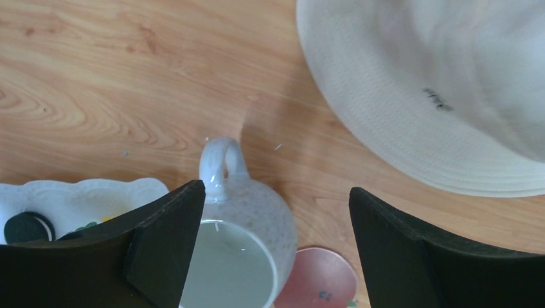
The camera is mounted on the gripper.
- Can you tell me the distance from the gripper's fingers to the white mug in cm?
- 4.9 centimetres
